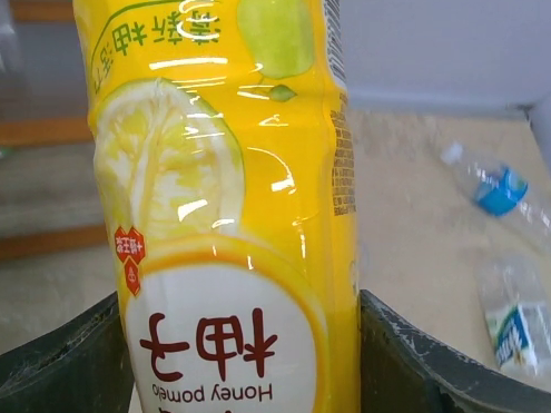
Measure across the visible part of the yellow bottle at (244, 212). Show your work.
Physical span ≈ 5.5 cm
Endpoints: (107, 226), (354, 201)
Span in pixels = √((354 - 107)² + (226 - 201)²) = 248 px
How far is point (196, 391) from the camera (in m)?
0.101
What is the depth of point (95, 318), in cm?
11.3
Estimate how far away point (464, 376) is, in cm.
8.1
